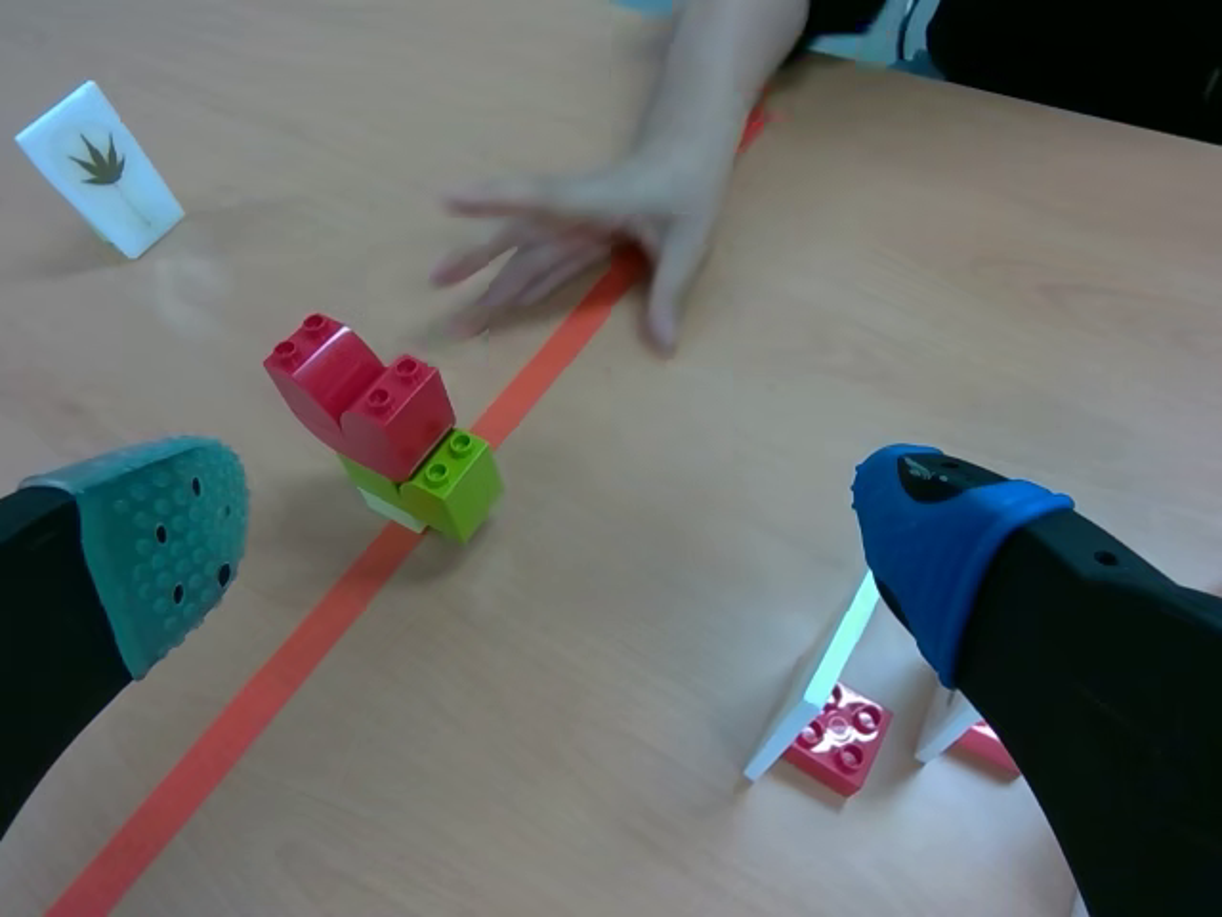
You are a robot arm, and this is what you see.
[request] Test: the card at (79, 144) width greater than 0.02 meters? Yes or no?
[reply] yes
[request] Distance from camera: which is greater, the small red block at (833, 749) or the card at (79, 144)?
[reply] the card
